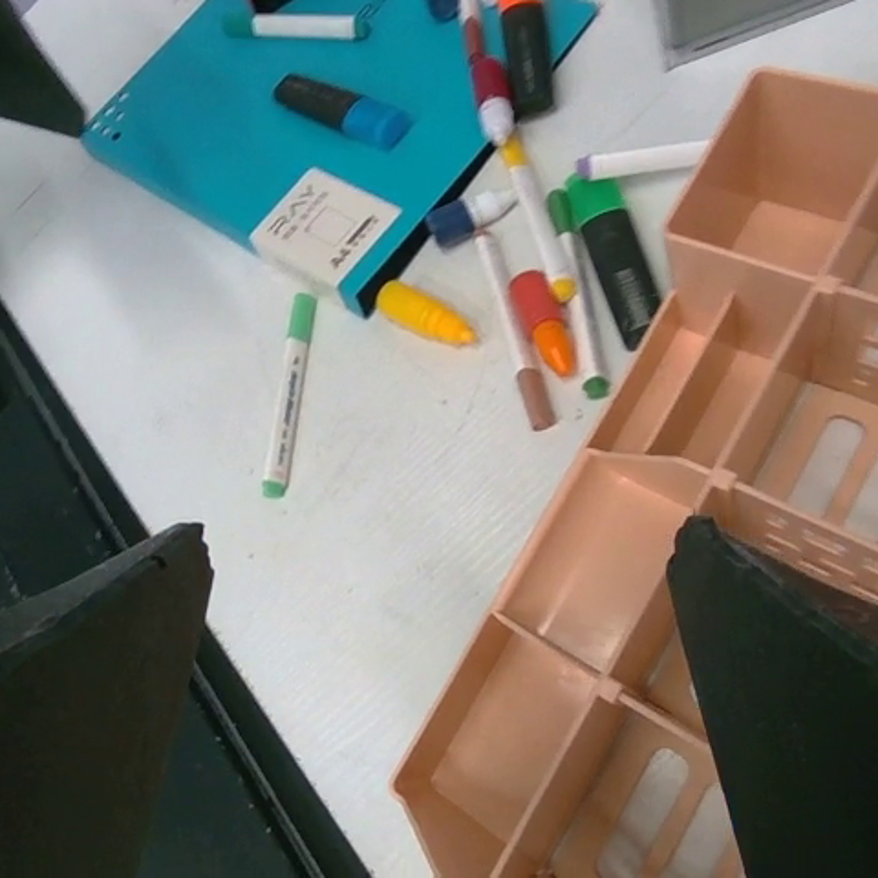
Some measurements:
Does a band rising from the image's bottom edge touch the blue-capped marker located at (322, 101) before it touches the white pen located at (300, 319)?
no
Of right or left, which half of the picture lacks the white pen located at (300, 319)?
right
